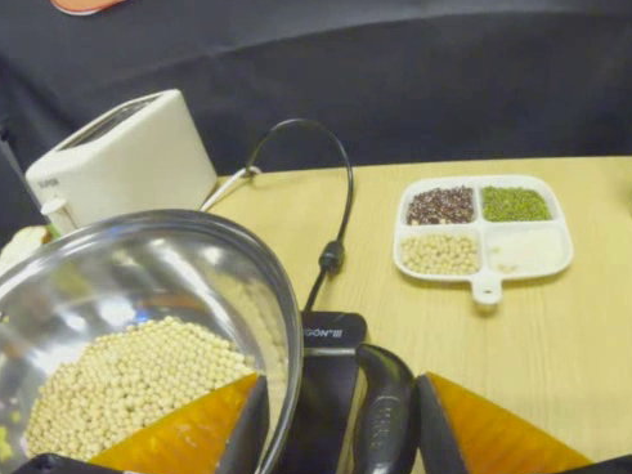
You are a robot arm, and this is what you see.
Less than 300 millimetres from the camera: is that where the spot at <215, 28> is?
no

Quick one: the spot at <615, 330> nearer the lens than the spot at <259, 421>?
no

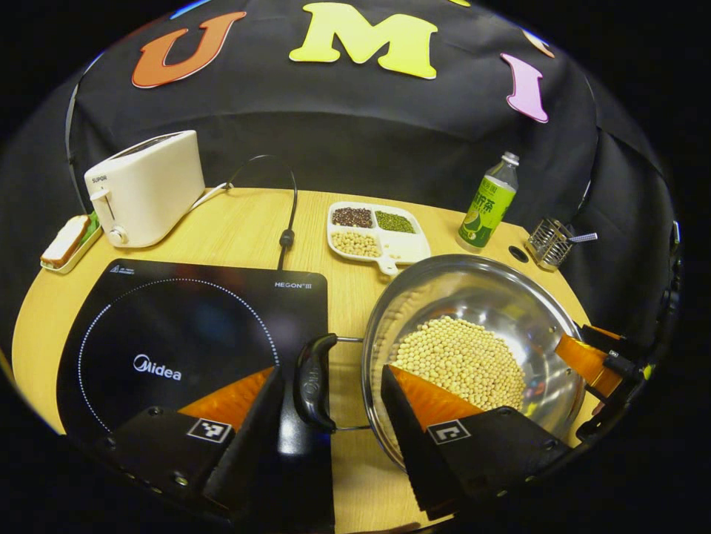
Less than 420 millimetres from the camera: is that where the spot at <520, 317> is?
yes

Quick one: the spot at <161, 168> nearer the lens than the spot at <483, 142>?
yes

